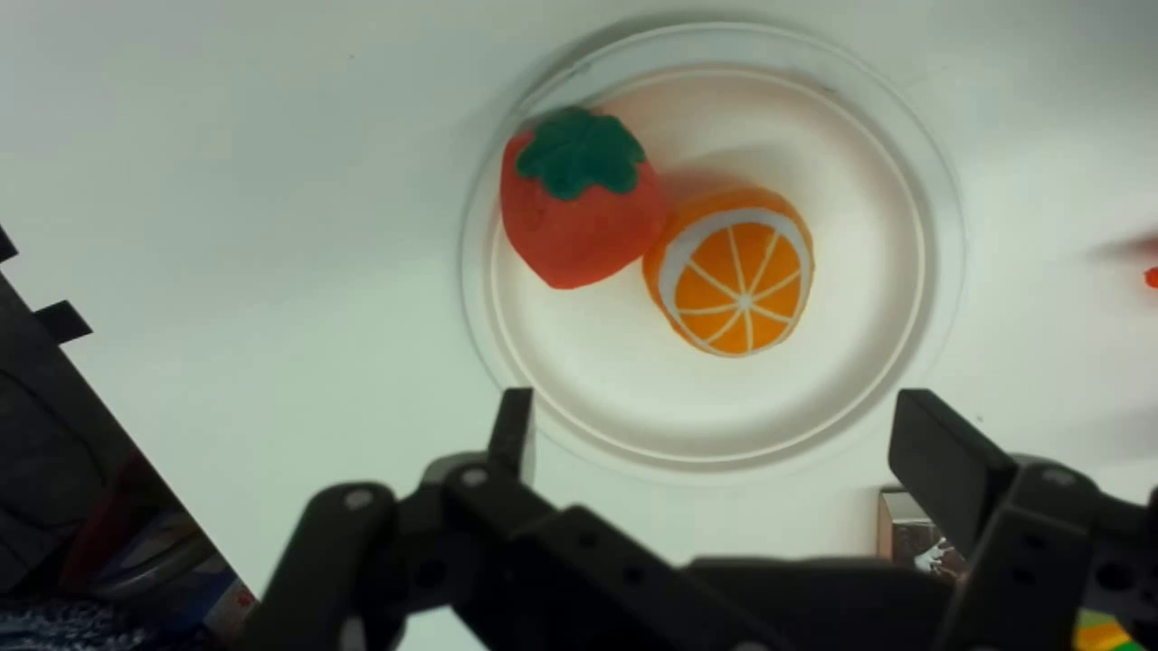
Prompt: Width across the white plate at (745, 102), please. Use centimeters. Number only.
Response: 18.0

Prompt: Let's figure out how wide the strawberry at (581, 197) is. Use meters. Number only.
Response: 0.048

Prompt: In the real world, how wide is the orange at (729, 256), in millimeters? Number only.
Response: 53

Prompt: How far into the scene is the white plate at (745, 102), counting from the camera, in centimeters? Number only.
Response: 21.7

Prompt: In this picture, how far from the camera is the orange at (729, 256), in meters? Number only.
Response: 0.204

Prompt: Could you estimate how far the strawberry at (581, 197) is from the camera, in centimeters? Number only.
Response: 19.7

